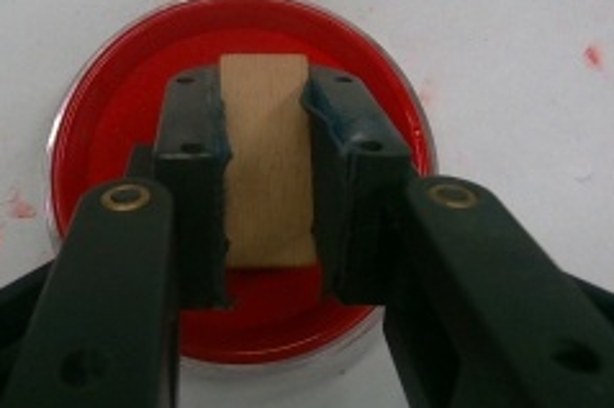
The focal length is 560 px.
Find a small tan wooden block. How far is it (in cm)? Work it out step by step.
Position in the image: (265, 178)
Endpoints: (262, 53), (270, 266)
Size in the image = sqrt((270 - 262)^2 + (266 - 53)^2) = 213 px
Physical size ≈ 3.8 cm
Distance = focal length * physical size / size in the image = 560 * 3.8 / 213 = 10.0 cm
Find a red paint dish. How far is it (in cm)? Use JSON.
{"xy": [281, 324], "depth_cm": 10.5}
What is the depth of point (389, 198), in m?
0.081
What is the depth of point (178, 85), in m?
0.100
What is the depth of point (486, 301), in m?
0.059
